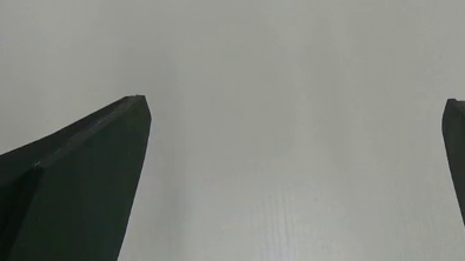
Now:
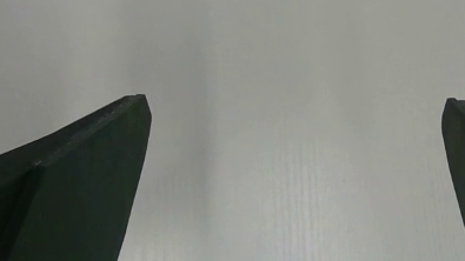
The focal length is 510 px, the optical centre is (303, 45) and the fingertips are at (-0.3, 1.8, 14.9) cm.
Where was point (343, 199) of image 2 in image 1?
[317, 217]
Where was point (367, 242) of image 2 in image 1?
[343, 257]
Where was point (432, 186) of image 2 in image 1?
[412, 203]
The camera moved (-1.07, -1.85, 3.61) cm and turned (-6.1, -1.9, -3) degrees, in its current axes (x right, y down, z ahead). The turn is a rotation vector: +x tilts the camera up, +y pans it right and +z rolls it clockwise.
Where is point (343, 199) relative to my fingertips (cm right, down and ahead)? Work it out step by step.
Same point in image 1: (317, 217)
Lens distortion: small
Corrected for the turn = (317, 217) rotated by (6.1, 1.9, 3) degrees = (326, 160)
Disparity in y = 160 − 199 = -39 px
Pixels from centre = 160 − 45 = 115 px
Depth = (focal length × move down − pixels from centre × move ahead) ÷ disparity = (510 × (-1.85) − 115 × 3.61) ÷ (-39) = (-943.5 − 415.15) ÷ (-39) = -1358.65 ÷ (-39) = 34.8 cm
Right of the camera = (x − centre x) × depth ÷ focal length = (343 − 303) × 34.8 ÷ 510 = 2.7 cm
Down from the camera = (y − centre y) × depth ÷ focal length = (199 − 45) × 34.8 ÷ 510 = 10.5 cm
Offset = (right, down, depth) − fingertips = (2.7, 10.5, 34.8) − (-0.3, 1.8, 14.9) = (3.0, 8.7, 19.9) cm
Would closing now pinch that exact spot? no
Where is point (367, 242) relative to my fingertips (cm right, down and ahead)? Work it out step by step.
Same point in image 1: (343, 257)
Lens distortion: small
Corrected for the turn = (343, 257) rotated by (6.1, 1.9, 3) degrees = (349, 198)
Disparity in y = 198 − 242 = -44 px
Pixels from centre = 198 − 45 = 153 px
Depth = (focal length × move down − pixels from centre × move ahead) ÷ disparity = (510 × (-1.85) − 153 × 3.61) ÷ (-44) = (-943.5 − 552.33) ÷ (-44) = -1495.83 ÷ (-44) = 34.0 cm
Right of the camera = (x − centre x) × depth ÷ focal length = (367 − 303) × 34.0 ÷ 510 = 4.3 cm
Down from the camera = (y − centre y) × depth ÷ focal length = (242 − 45) × 34.0 ÷ 510 = 13.1 cm
Offset = (right, down, depth) − fingertips = (4.3, 13.1, 34.0) − (-0.3, 1.8, 14.9) = (4.6, 11.3, 19.1) cm
Would closing now pinch that exact spot? no
